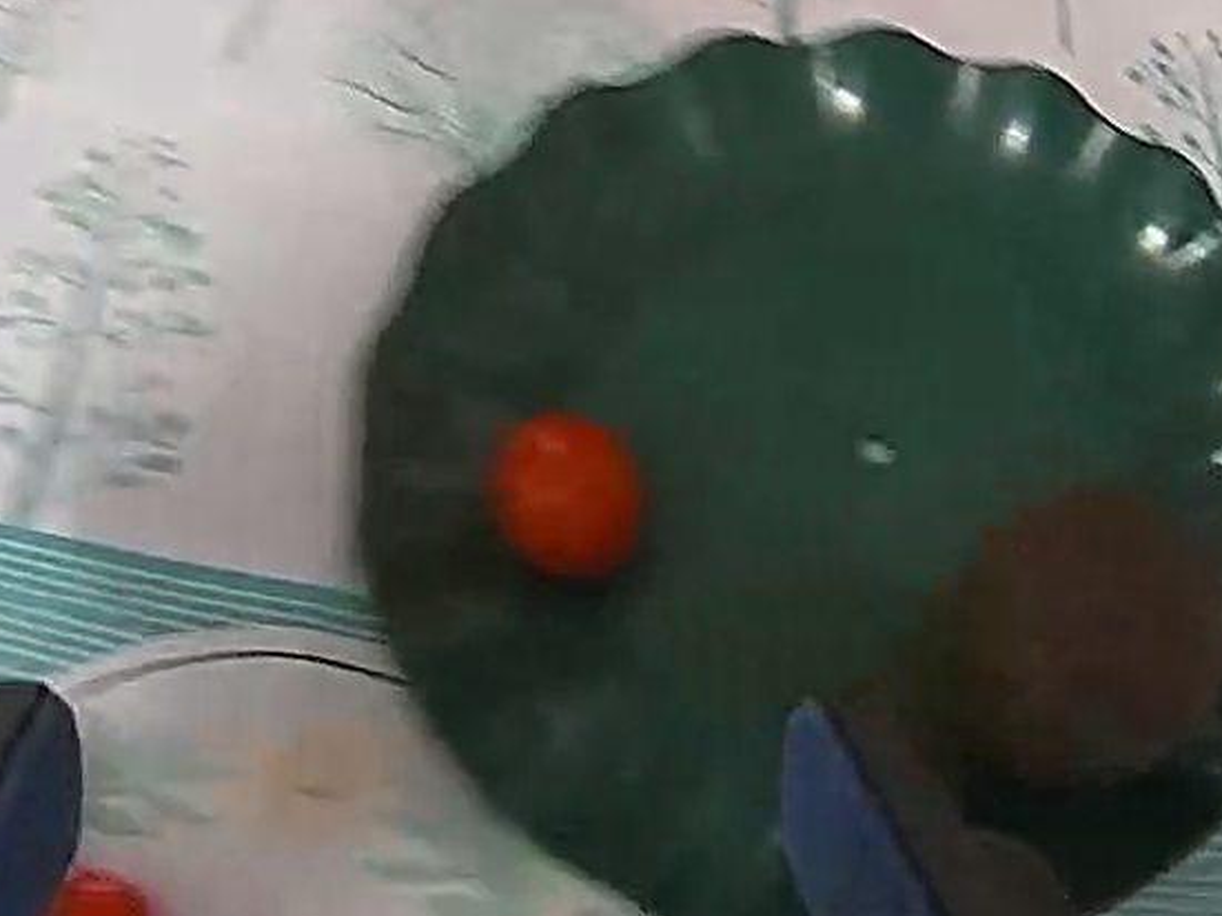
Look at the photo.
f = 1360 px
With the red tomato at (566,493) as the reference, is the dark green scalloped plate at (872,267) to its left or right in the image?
right
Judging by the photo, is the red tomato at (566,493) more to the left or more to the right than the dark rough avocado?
left
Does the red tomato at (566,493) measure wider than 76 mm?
No
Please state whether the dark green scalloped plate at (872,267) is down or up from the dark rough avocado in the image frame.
up
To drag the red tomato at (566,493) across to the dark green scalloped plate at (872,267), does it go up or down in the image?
up
